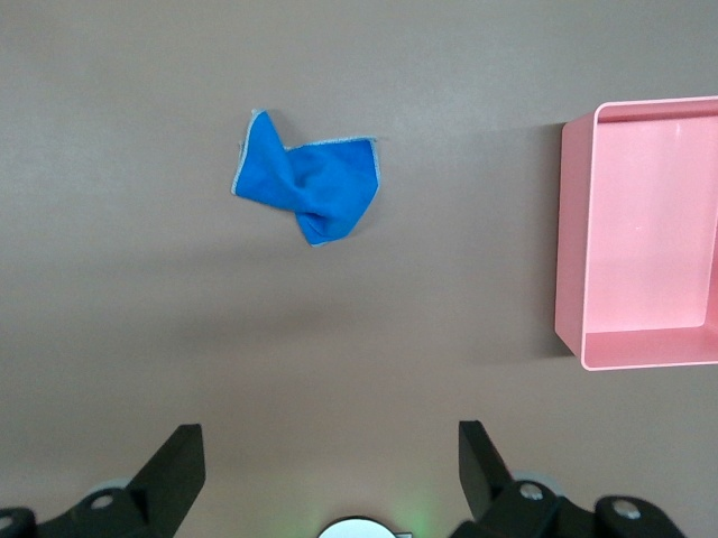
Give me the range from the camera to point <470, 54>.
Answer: 0.556 m.
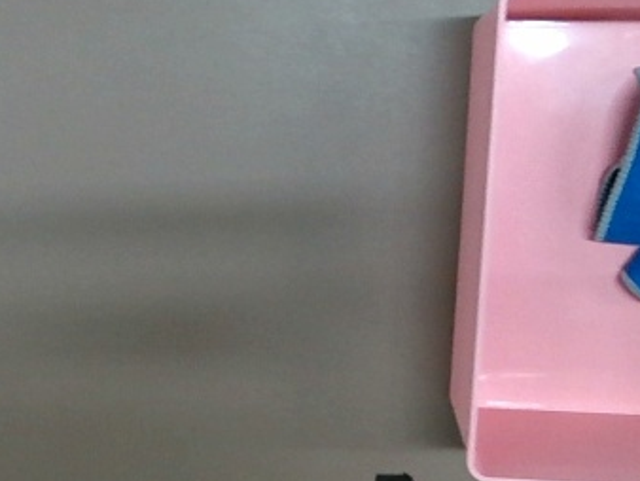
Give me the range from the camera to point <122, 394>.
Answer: 0.595 m.
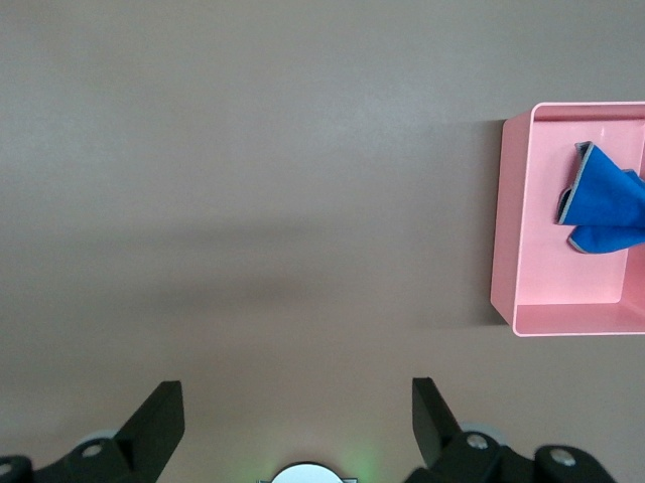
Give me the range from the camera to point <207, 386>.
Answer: 0.683 m.
